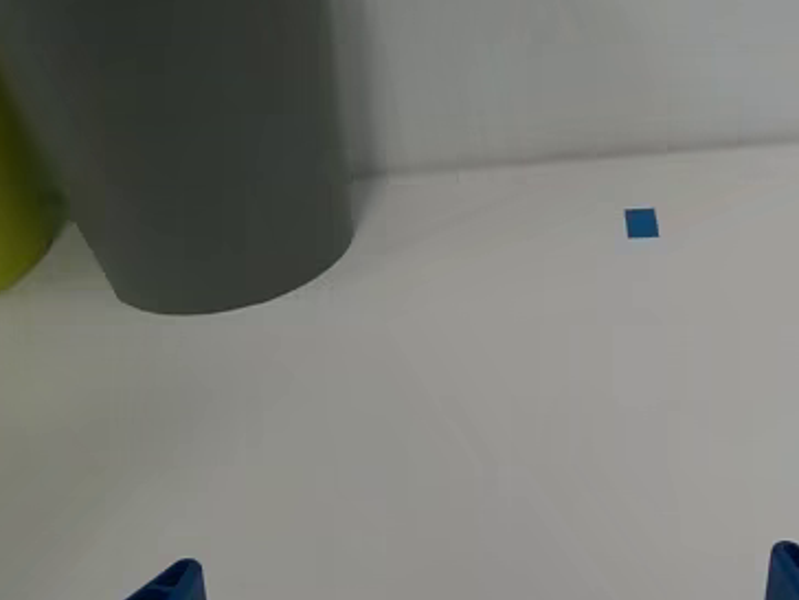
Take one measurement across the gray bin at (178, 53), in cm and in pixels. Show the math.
Actual span ≈ 17.9 cm
Edges: (15, 97), (331, 66)
Span in pixels = √((331 - 15)² + (97 - 66)²) = 318 px
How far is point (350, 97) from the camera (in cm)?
64.4
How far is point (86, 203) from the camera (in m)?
0.516
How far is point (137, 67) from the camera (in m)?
0.447
